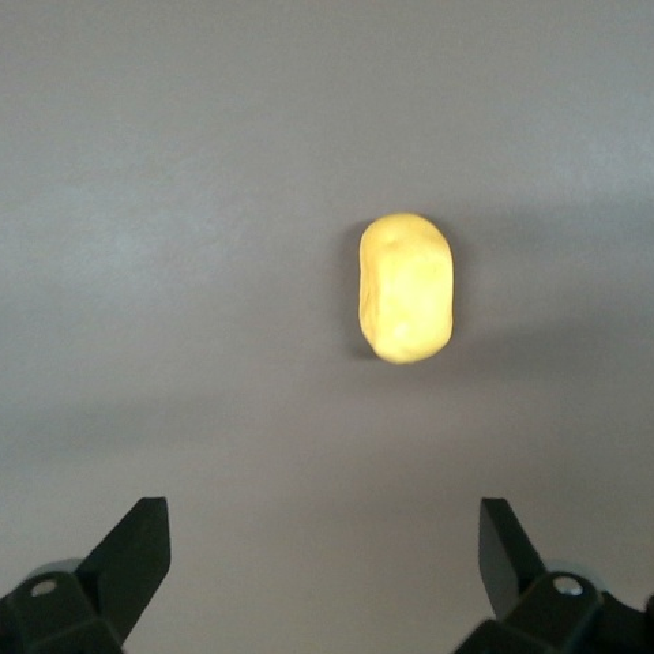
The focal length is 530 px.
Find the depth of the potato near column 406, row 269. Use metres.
0.314 m

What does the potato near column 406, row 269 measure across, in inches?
2.3 in

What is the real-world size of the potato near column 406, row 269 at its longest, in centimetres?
9.2 cm

